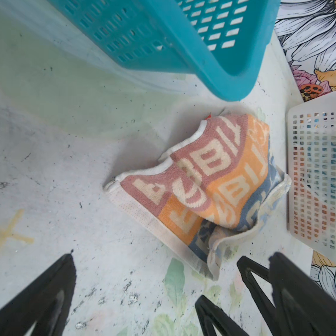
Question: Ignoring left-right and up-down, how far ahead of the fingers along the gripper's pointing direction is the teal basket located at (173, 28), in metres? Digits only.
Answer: 0.029

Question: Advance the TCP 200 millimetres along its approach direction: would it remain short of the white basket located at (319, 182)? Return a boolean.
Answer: true

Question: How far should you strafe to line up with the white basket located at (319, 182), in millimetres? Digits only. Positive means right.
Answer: 291

